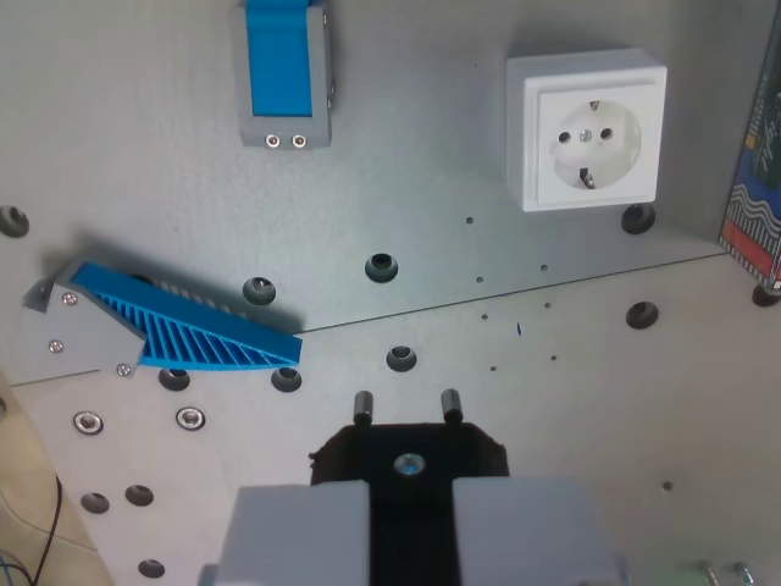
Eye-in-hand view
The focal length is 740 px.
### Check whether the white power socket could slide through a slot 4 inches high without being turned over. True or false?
true

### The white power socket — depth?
13.5 inches

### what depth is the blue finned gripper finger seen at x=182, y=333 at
15.5 inches

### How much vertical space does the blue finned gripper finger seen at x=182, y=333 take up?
1.3 inches

